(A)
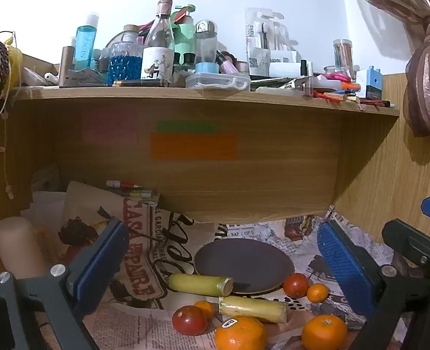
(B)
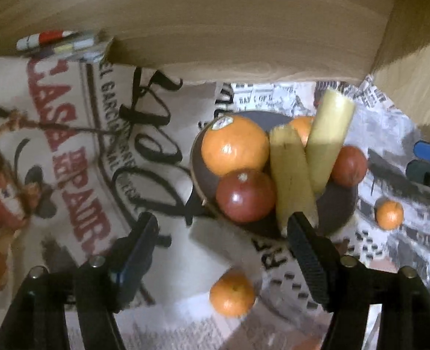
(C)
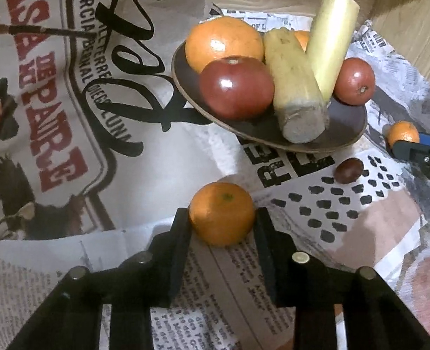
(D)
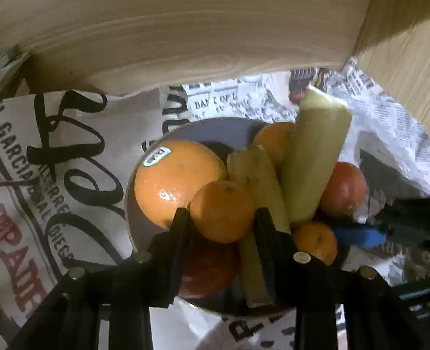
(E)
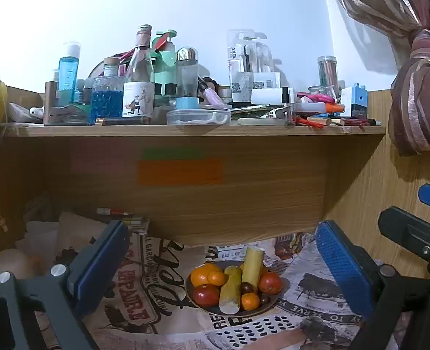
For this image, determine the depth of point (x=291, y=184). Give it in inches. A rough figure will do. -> 24 inches.
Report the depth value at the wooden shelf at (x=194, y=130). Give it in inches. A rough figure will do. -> 12 inches.
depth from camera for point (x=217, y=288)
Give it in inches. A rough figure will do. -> 15 inches.
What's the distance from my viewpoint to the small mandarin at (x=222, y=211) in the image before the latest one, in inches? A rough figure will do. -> 4 inches.
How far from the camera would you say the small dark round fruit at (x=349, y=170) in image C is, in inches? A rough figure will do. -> 6 inches.
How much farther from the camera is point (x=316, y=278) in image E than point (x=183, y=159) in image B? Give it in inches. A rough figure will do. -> 7 inches.
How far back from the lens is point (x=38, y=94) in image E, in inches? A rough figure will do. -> 15 inches.
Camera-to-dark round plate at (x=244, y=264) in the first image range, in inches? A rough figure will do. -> 18 inches.
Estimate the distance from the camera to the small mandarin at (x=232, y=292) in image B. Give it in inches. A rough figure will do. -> 6 inches.
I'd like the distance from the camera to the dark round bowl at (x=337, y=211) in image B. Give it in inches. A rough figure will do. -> 8 inches.
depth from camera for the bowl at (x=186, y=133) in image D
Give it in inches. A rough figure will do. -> 9 inches.
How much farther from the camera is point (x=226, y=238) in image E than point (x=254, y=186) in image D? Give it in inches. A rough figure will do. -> 18 inches.
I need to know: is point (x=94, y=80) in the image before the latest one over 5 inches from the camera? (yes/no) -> Yes.
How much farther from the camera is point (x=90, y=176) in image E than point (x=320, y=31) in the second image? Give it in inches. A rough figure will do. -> 8 inches.
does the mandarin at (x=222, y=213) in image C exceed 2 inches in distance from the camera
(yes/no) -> Yes.
